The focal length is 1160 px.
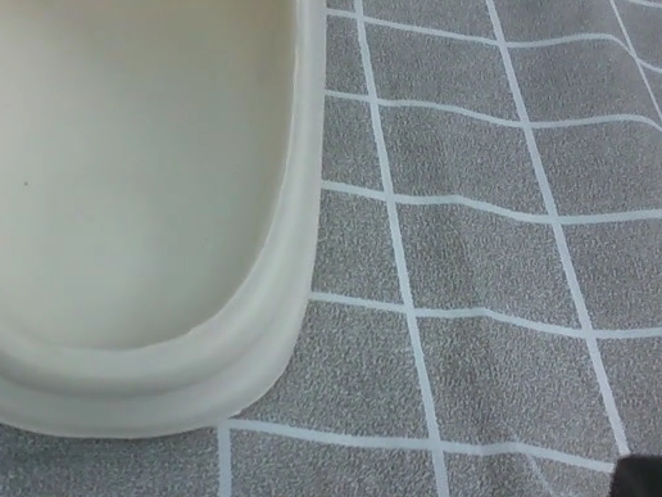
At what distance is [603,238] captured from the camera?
0.317 m

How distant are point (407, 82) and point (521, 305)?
0.275ft

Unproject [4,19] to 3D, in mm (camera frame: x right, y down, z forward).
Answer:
(-78, -55, 273)

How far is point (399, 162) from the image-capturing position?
0.315m

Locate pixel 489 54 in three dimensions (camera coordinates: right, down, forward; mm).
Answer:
(48, -60, 363)

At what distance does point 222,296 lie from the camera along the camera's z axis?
23.3cm

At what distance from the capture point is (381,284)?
280 millimetres

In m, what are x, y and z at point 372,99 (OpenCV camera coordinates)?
(0.012, -0.042, 0.330)

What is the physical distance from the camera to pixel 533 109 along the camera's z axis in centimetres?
34.9

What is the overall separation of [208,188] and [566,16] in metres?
0.180

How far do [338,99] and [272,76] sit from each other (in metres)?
0.051

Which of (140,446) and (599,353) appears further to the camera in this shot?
(599,353)

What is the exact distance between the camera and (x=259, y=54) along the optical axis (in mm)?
289

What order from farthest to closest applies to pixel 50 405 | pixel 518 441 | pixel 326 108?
pixel 326 108, pixel 518 441, pixel 50 405

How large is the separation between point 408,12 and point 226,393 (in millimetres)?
178

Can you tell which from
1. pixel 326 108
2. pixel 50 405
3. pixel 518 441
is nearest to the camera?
pixel 50 405

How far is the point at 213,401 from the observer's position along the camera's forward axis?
0.741ft

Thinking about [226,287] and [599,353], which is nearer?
[226,287]

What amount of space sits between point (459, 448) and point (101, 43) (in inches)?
5.16

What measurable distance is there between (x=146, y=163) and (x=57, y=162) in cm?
2.0

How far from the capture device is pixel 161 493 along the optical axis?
22.3cm

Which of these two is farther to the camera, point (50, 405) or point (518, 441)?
point (518, 441)

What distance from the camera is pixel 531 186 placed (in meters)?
0.323
